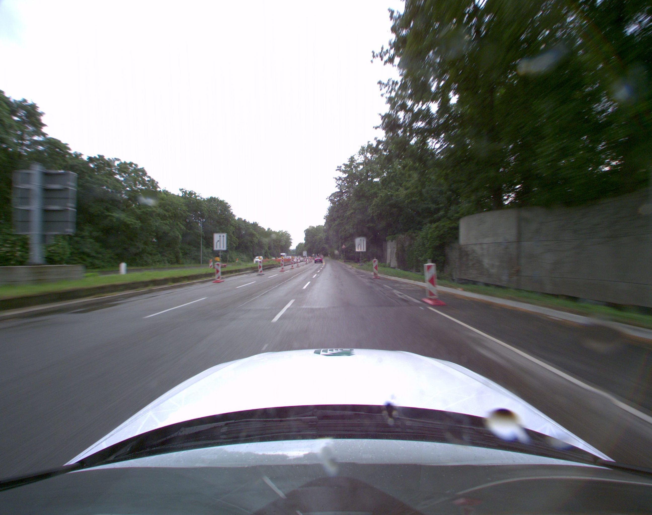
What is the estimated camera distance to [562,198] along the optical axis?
9.87m

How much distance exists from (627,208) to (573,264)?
2.46 meters

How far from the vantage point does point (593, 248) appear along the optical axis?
905cm

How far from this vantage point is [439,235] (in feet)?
64.2

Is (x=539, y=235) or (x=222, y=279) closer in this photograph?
(x=539, y=235)

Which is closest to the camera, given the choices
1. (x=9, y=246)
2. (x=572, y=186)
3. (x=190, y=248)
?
(x=572, y=186)

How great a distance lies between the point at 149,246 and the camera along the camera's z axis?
39401 millimetres

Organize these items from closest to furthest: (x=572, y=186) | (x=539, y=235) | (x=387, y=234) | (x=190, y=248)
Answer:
(x=572, y=186), (x=539, y=235), (x=387, y=234), (x=190, y=248)

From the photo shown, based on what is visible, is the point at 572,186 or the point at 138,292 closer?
the point at 572,186

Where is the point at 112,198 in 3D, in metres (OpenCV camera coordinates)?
(-29.98, -7.75, 33.52)

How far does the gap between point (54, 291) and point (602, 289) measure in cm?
1884

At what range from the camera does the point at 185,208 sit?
47.6m

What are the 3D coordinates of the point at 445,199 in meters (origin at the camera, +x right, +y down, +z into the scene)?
(11.55, -5.65, 24.44)

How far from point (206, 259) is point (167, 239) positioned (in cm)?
842

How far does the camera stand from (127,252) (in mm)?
38486

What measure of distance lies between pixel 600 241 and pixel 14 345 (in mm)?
16363

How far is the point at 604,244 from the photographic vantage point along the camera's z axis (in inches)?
343

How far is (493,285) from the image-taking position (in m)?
11.3

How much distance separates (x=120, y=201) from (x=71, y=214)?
30.2m

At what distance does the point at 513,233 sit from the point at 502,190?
5240 mm

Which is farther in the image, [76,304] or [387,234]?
[387,234]

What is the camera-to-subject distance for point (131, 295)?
33.5ft

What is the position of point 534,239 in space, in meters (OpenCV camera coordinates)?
(8.79, -0.71, 10.52)
